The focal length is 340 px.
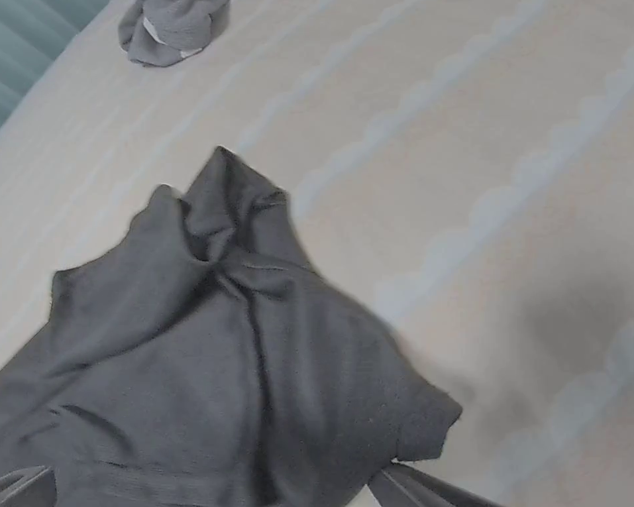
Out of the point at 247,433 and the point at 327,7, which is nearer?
the point at 247,433

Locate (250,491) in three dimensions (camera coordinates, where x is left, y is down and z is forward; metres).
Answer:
(0.021, 0.095, 0.117)

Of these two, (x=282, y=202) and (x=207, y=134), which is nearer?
(x=282, y=202)

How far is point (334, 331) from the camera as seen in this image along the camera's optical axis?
0.144 meters

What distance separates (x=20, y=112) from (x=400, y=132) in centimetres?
119.5

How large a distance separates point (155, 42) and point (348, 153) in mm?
321

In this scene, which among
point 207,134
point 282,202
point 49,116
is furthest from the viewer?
point 49,116

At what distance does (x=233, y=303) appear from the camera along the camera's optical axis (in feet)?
0.538

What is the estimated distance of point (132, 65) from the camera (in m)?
0.408

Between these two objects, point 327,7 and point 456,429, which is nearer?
point 456,429

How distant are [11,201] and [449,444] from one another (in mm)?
646

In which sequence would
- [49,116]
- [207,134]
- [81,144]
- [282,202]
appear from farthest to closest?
[49,116] → [81,144] → [207,134] → [282,202]

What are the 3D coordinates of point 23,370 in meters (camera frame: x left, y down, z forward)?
(0.230, 0.091, 0.195)

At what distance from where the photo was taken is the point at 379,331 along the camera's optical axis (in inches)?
5.55

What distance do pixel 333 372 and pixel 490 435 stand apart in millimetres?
64

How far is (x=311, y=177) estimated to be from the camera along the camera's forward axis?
197 millimetres

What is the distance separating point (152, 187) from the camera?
0.251 m

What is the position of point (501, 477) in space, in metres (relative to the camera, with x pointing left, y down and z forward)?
(-0.071, 0.074, 0.106)

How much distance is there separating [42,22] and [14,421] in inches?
60.73

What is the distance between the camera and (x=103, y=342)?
0.566 feet

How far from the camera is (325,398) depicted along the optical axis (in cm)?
13.2

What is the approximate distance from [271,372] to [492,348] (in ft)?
0.295

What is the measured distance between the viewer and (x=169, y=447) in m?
0.137
